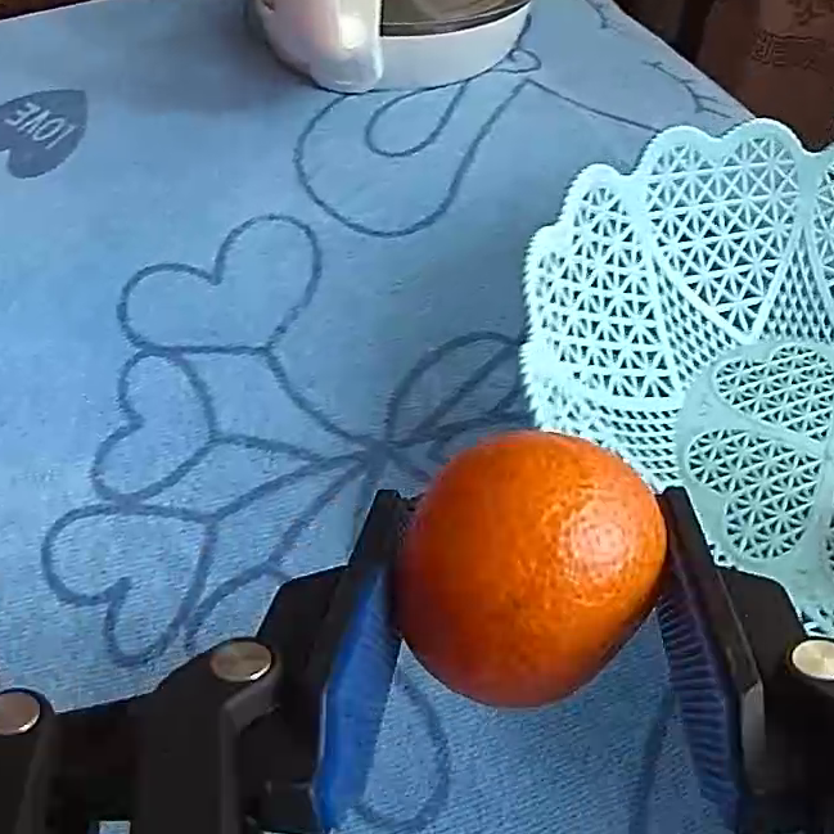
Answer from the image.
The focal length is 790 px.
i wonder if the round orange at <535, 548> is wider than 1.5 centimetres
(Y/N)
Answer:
Y
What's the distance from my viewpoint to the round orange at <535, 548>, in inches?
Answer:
About 3.7 inches
